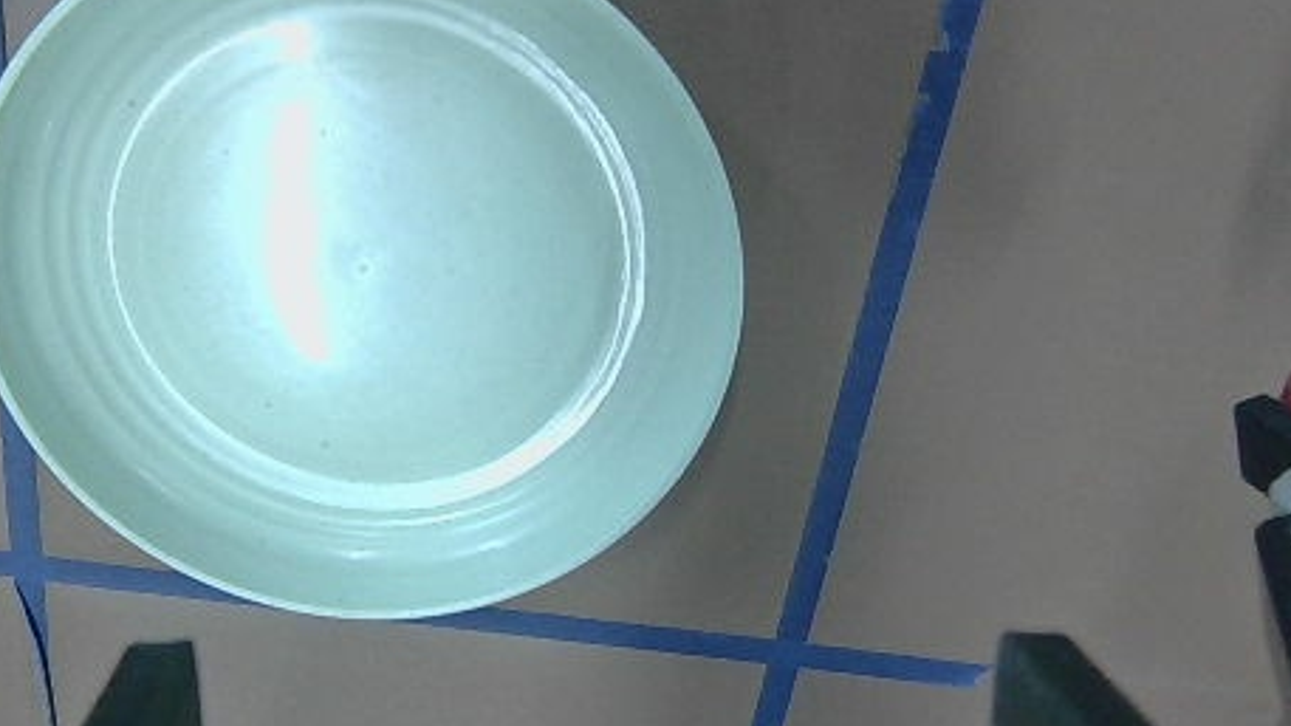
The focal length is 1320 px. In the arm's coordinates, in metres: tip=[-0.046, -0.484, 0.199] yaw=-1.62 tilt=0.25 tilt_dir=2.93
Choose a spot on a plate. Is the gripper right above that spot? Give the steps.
Plate: at (354, 241)
Spot straight below the gripper: (590, 166)
Offset right in the image ≈ -0.061 m
Offset up in the image ≈ -0.021 m
Image right, in the arm's axes = (cos(yaw), sin(yaw)) = (cos(-1.62), sin(-1.62)) = (-0.049, -0.999)
Image up, in the arm's axes = (-sin(yaw), cos(yaw)) = (0.999, -0.049)
Move = offset right × image right + offset up × image up = -0.061 × (-0.049, -0.999) + (-0.021) × (0.999, -0.049) = (-0.018, 0.062) m
Goal = tip + move = (-0.046, -0.484) + (-0.018, 0.062) = (-0.064, -0.422) m
Length of the move = √((-0.018)² + 0.062²) = 0.065 m
Lined up (within 0.02 m)? 0.065 ≥ 0.02, so no
